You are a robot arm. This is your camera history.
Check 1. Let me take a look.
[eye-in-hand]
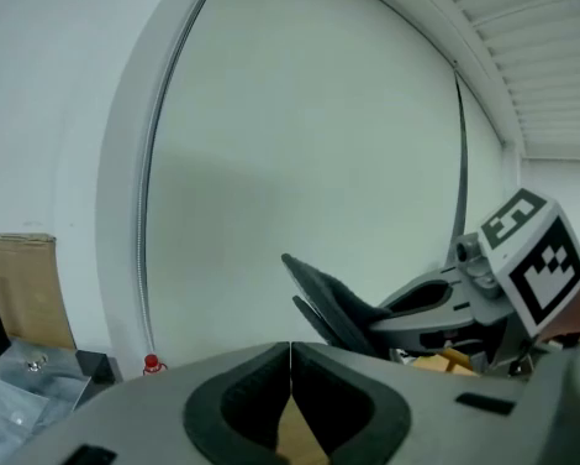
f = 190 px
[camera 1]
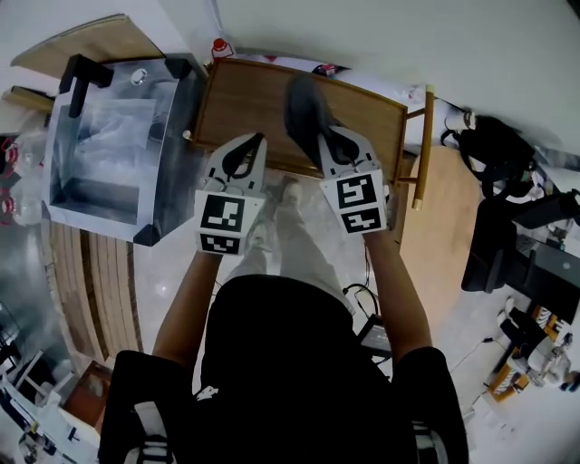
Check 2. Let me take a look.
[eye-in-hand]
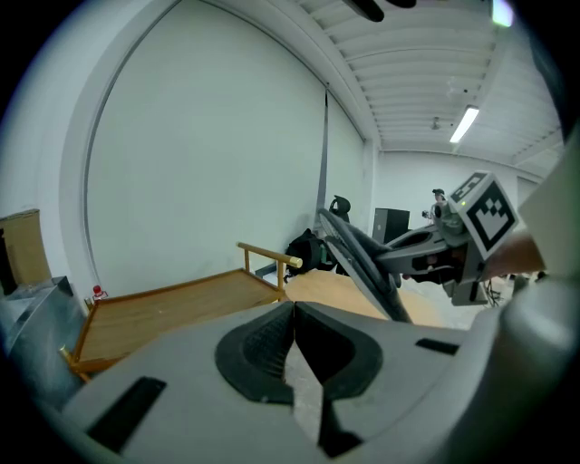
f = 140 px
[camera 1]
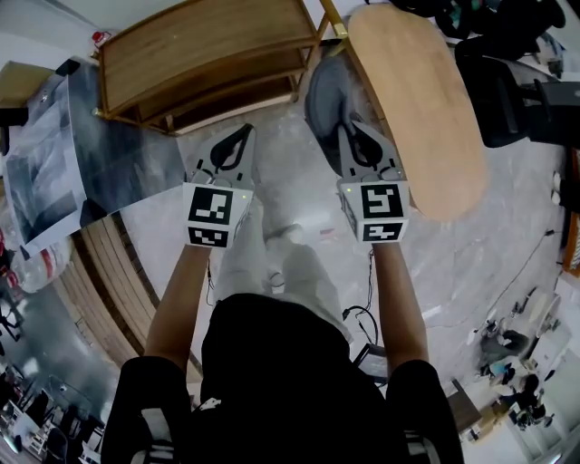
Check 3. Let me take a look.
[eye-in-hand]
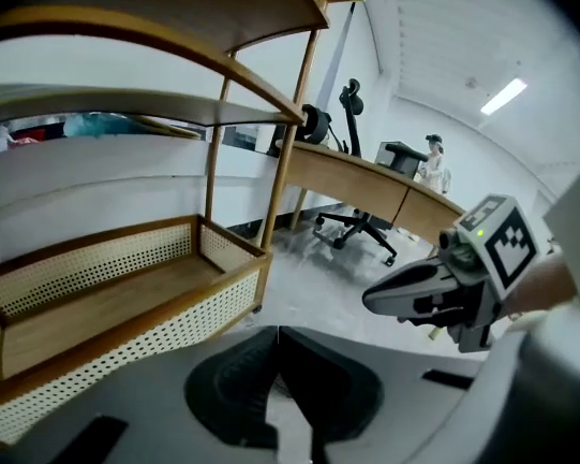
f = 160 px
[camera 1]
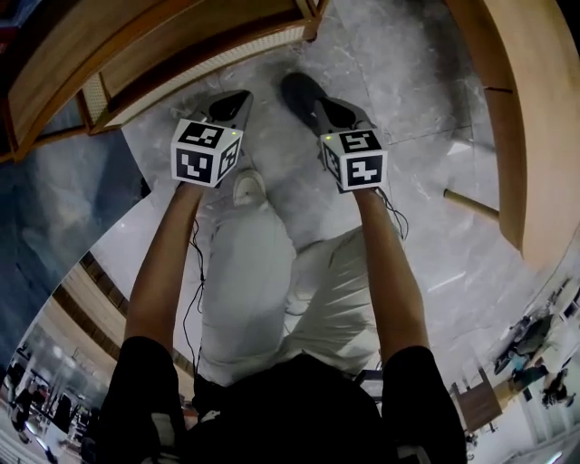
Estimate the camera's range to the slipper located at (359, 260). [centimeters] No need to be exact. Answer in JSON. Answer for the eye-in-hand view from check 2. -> {"value_cm": 17}
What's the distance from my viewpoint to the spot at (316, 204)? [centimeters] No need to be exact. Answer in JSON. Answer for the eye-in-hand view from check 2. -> {"value_cm": 147}
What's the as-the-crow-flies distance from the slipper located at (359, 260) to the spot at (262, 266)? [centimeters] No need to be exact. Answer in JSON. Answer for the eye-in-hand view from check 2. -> {"value_cm": 93}
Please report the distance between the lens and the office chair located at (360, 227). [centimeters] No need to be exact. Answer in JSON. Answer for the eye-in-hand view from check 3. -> {"value_cm": 113}
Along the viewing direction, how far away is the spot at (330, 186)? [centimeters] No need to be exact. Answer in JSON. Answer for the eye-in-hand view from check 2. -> {"value_cm": 157}
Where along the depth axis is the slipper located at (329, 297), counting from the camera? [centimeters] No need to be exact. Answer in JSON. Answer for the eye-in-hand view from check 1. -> {"value_cm": 14}
